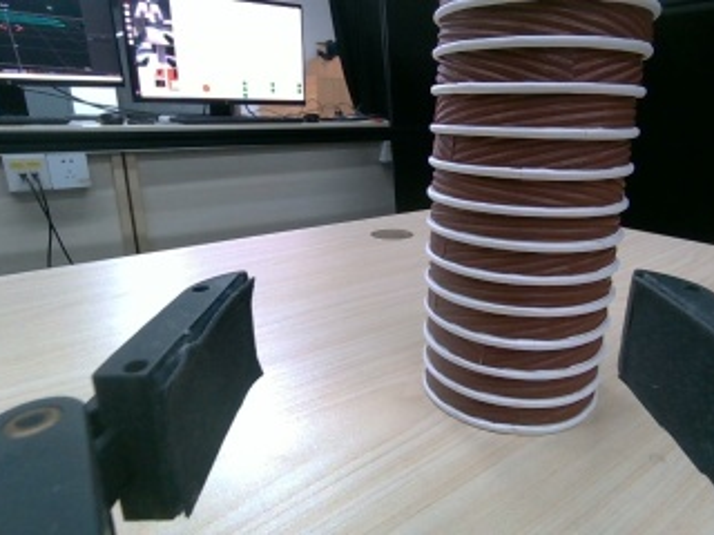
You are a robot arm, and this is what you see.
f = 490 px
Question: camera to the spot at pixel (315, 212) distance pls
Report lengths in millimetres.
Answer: Estimated at 1695 millimetres.

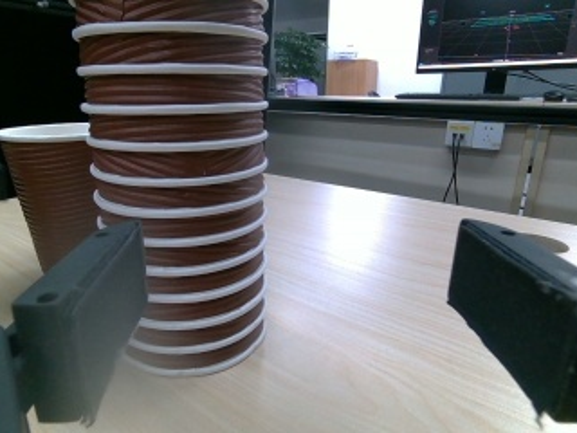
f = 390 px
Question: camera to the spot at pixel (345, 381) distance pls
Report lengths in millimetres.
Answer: Estimated at 194 millimetres.

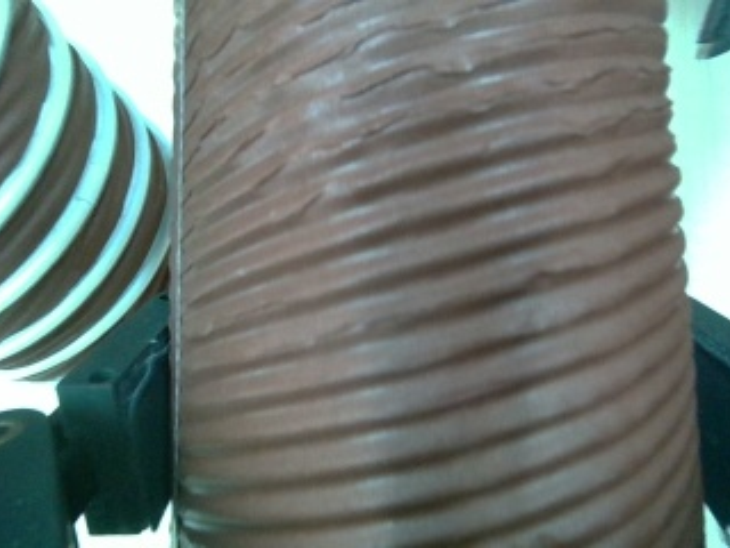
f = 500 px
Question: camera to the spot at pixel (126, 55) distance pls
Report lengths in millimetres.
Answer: Estimated at 251 millimetres.

